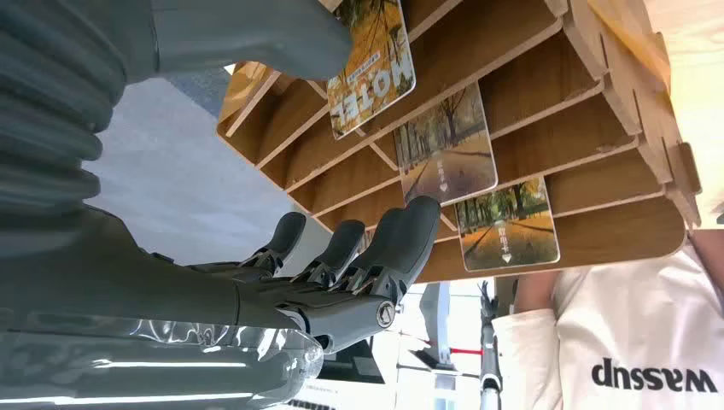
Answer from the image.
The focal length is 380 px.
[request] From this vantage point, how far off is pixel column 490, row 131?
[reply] 15 cm.
